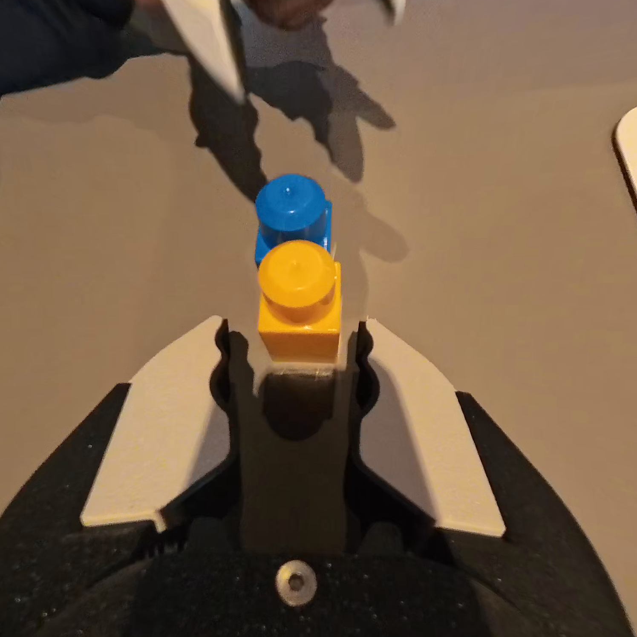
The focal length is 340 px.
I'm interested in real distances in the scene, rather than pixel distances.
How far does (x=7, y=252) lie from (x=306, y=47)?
245 mm

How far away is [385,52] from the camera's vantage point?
25.6 cm

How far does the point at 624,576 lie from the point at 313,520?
0.11 metres

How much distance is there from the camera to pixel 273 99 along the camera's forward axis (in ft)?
0.79

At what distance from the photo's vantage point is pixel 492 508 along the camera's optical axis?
0.214ft

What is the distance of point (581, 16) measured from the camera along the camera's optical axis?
0.856 ft

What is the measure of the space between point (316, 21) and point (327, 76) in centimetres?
6.3

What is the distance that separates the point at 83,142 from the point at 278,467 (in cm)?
25.0

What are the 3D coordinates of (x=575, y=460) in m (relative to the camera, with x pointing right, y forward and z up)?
(0.101, 0.143, -0.058)

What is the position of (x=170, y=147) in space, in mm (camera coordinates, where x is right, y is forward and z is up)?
(-99, 227, 111)

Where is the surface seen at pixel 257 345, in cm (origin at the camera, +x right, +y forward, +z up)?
(-3.2, 16.7, -1.4)

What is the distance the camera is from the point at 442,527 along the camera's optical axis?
0.06 m

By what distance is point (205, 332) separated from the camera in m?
0.11

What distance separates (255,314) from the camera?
0.571 feet

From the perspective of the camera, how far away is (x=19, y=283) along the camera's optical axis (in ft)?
0.61

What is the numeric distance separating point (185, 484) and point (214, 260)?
0.14 metres

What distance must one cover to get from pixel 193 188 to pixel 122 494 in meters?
0.19

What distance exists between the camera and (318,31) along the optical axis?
270 millimetres
